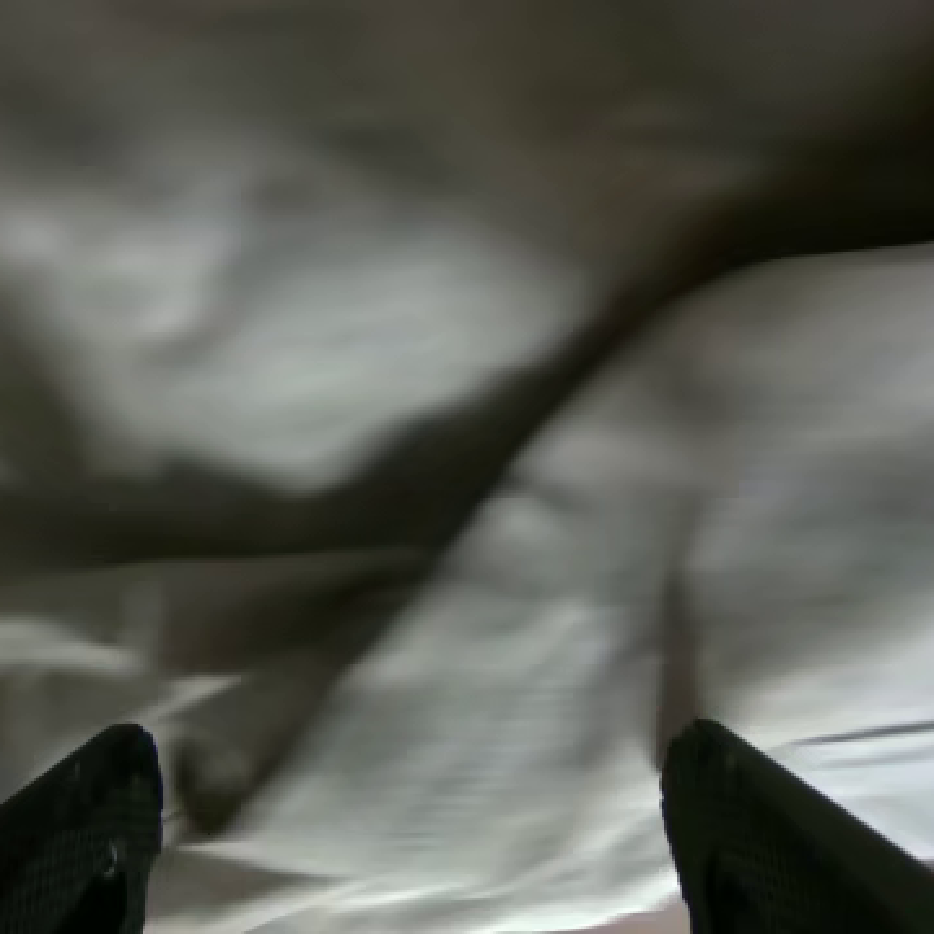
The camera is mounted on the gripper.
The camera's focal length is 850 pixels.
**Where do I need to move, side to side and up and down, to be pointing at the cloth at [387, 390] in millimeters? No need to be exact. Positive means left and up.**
[2, 35]

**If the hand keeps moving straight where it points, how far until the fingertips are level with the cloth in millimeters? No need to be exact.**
27

